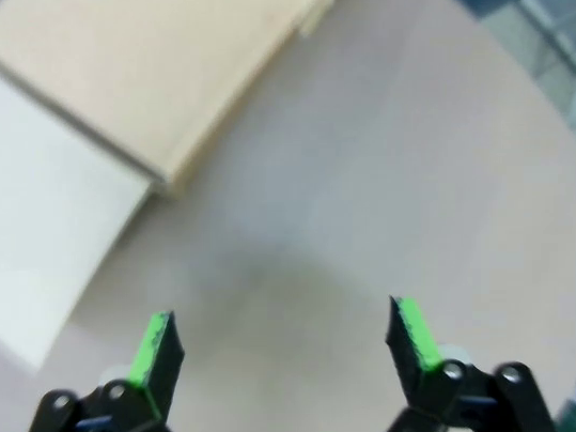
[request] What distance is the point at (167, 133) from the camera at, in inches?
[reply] about 6.2 in
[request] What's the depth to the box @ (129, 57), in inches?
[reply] about 5.9 in
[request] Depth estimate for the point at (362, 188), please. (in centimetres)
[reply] about 28.7 cm
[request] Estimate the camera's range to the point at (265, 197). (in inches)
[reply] about 10.8 in
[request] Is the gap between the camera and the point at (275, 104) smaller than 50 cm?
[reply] yep
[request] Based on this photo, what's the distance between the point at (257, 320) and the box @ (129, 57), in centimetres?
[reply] about 19.7 cm
